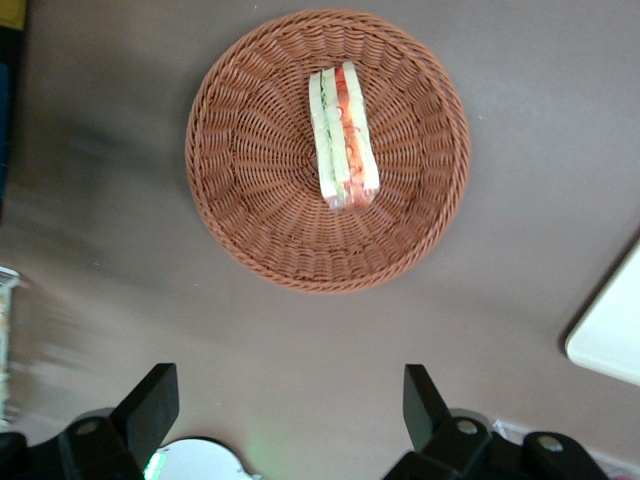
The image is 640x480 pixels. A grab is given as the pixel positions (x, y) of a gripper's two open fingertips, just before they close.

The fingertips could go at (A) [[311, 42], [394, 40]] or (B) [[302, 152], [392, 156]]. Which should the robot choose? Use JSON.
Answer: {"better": "B", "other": "misses"}

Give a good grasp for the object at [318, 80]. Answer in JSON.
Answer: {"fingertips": [[298, 164], [390, 139]]}

